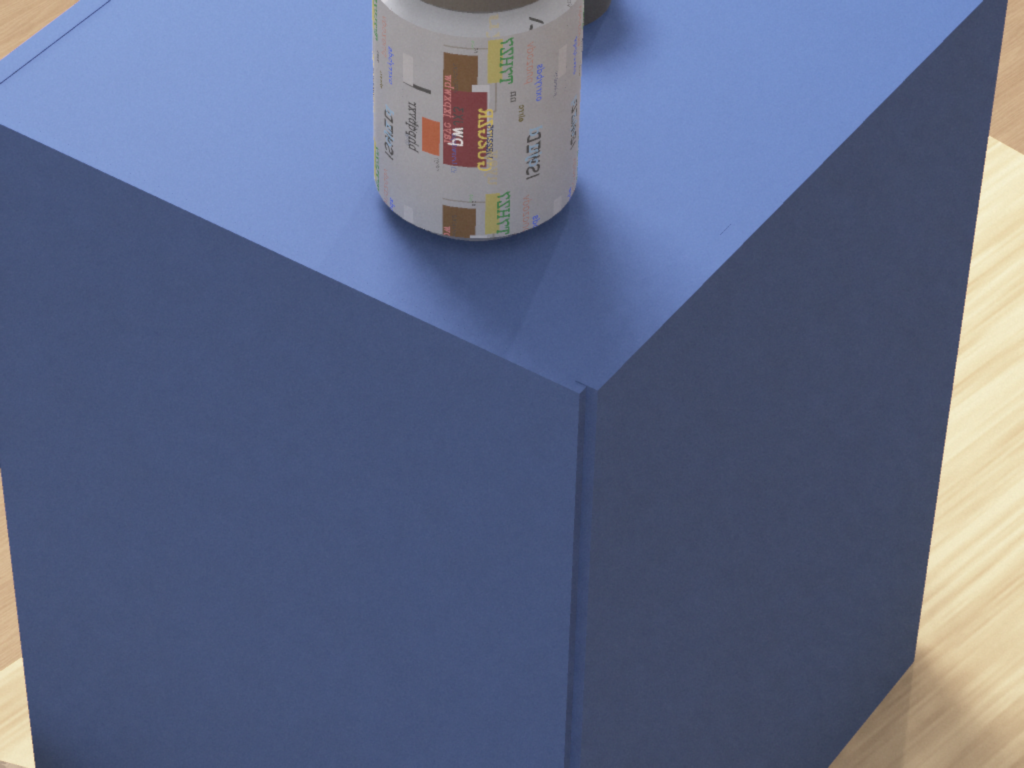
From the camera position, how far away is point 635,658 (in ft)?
3.45

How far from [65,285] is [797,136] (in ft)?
0.76

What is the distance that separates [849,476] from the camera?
1.16 metres

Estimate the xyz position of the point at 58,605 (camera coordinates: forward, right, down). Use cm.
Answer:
(116.6, -15.6, 7.6)

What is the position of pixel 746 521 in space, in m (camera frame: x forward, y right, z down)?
(1.089, 0.075, 0.044)

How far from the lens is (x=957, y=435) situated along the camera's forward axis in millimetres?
1409

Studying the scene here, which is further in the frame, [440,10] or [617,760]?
[617,760]

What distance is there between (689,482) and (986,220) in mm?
517

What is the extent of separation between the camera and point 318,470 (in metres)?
1.03

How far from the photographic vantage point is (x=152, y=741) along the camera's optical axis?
1181mm

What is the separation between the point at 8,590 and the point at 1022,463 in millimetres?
1379

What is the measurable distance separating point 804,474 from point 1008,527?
273mm

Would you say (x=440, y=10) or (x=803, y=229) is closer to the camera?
(x=440, y=10)

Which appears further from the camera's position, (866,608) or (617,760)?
(866,608)

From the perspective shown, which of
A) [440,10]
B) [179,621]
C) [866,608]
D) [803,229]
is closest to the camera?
[440,10]

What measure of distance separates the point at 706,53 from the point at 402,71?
0.14m

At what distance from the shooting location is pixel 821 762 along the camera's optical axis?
1263 millimetres

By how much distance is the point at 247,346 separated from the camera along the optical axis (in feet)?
3.35

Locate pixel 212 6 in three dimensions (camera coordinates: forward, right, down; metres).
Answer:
(1.074, -0.095, -0.119)

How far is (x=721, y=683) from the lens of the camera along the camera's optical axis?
1131 mm

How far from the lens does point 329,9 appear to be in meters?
1.07

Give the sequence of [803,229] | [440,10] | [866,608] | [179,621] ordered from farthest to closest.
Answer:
1. [866,608]
2. [179,621]
3. [803,229]
4. [440,10]

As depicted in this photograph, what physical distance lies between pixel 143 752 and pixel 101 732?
1.9 centimetres
